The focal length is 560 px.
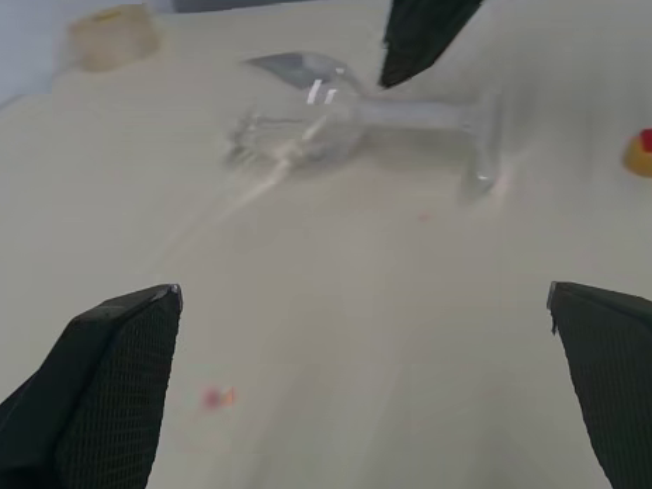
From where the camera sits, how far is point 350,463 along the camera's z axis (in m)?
0.20

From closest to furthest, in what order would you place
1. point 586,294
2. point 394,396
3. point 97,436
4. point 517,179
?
point 97,436
point 586,294
point 394,396
point 517,179

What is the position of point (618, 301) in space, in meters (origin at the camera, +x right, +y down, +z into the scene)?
(0.044, 0.009, 0.084)

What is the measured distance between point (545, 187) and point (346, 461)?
19.4 cm

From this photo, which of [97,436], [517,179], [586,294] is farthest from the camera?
[517,179]

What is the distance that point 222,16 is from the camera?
0.78m

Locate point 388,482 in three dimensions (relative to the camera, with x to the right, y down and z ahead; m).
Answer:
(0.022, 0.084, 0.192)

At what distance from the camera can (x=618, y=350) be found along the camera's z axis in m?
0.08

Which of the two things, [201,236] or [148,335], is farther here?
[201,236]

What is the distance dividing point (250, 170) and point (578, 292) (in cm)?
31.8

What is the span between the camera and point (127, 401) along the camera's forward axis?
75 millimetres

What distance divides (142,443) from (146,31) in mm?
738

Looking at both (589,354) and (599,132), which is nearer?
(589,354)

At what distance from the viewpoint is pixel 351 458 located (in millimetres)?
204

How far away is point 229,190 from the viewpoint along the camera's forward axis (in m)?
0.38

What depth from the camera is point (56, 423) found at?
0.196 feet

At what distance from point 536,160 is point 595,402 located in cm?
26.9

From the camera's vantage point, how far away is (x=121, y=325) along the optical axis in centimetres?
7.6

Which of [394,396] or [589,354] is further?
[394,396]

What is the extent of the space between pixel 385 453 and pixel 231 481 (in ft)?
0.19

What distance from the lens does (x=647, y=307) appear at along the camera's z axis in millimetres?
81

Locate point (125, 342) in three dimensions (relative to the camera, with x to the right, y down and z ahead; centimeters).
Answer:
(-2.8, 1.3, 7.6)

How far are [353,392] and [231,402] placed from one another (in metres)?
0.05
